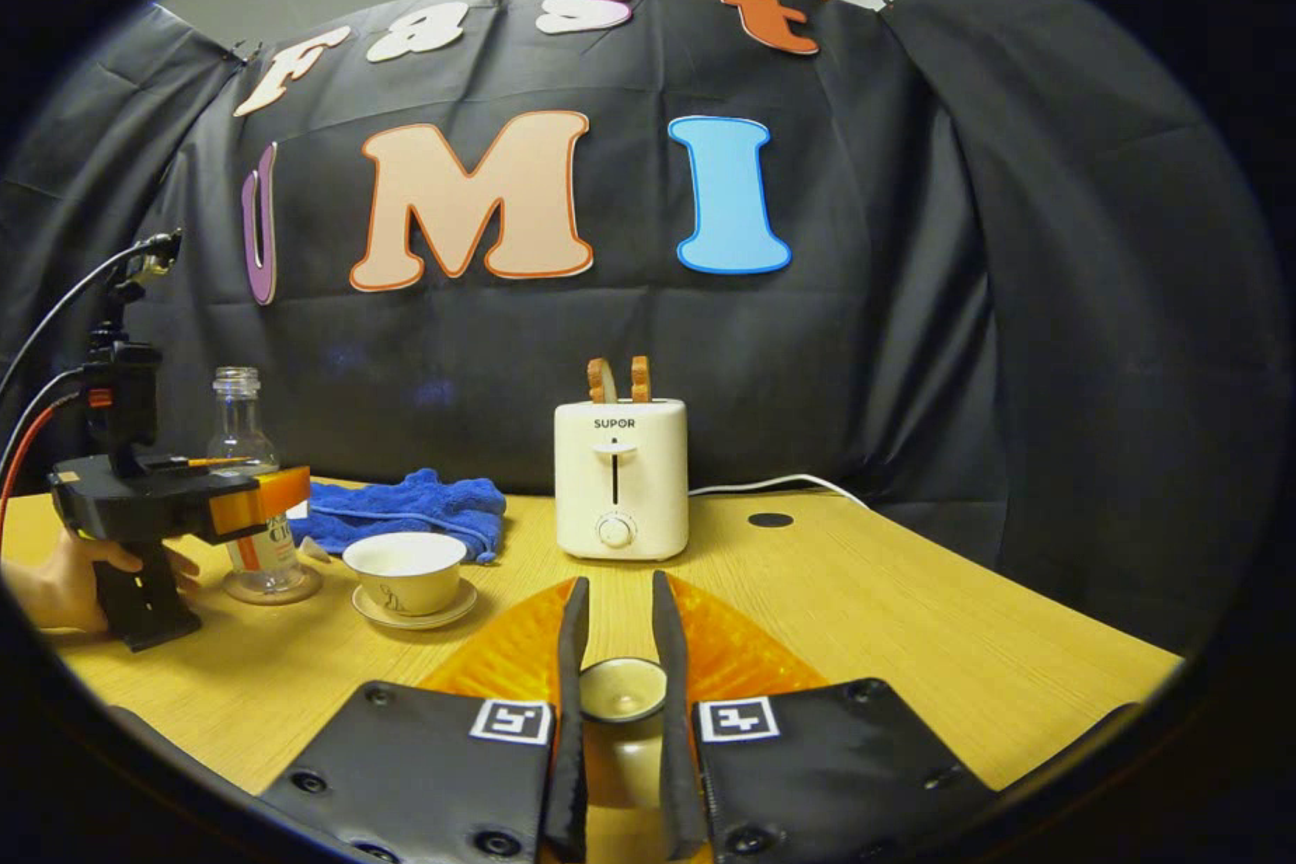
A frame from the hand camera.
Prompt: To shrink the gap between the white toaster and the bottle at <265, 561>, which way in the picture should the white toaster be slid, right or left?
Response: left

Prompt: If this photo were flipped left to right, which half would the part of the blue cloth at <421, 505> appear in, right or left?
Response: right

Prompt: Poking the white toaster so it drifts away from the bottle at <265, 561>: right or left side, as the camera sees it?
Response: left

